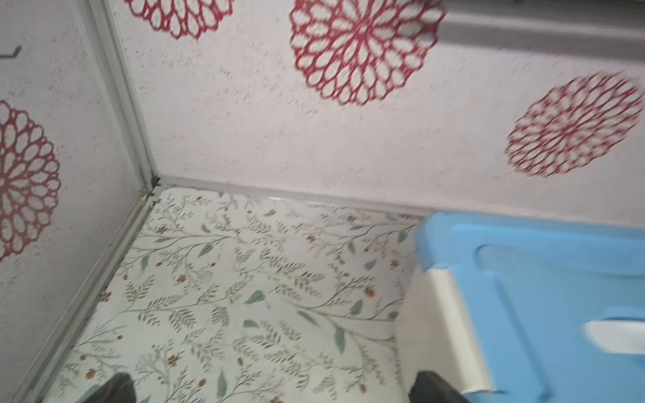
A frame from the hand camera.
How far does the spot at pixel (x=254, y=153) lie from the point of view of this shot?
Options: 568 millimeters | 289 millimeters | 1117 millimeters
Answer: 568 millimeters
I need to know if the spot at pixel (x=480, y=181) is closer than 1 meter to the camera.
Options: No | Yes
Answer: Yes
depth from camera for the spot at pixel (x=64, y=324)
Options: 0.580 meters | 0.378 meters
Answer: 0.378 meters
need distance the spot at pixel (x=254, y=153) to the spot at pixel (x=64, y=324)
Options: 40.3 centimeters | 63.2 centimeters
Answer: 40.3 centimeters
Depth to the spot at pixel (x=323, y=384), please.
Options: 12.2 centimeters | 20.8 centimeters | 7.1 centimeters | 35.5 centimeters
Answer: 35.5 centimeters
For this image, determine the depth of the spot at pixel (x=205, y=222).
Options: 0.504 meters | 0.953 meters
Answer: 0.504 meters
